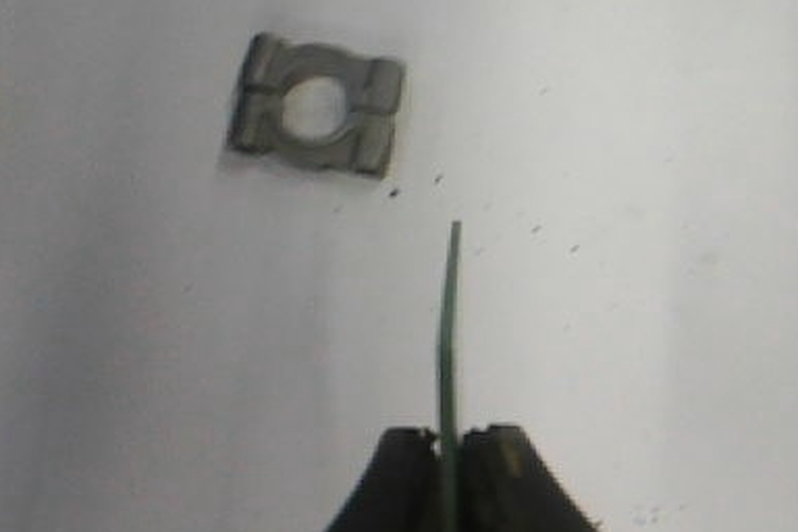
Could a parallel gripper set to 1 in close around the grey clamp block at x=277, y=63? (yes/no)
no
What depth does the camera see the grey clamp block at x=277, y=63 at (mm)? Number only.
334
